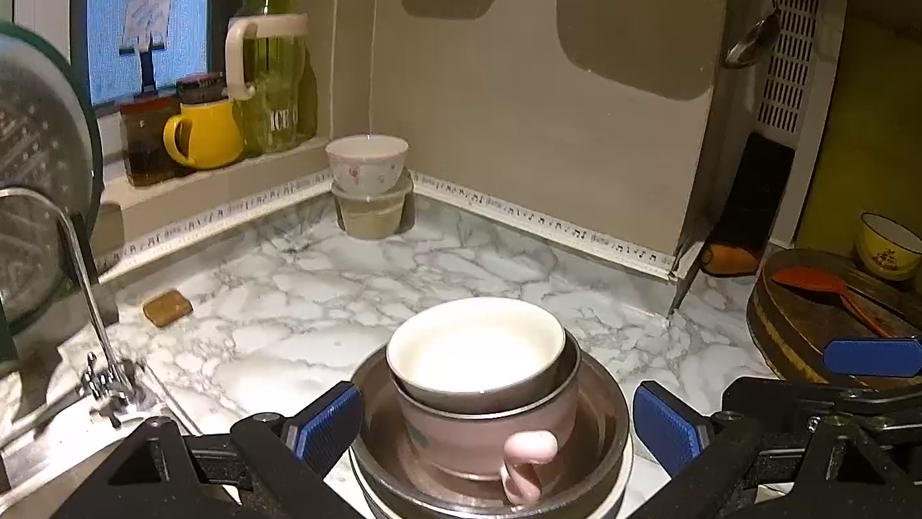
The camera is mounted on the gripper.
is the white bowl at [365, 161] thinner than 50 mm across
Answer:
nope
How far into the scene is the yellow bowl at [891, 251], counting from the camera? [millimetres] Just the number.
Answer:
546
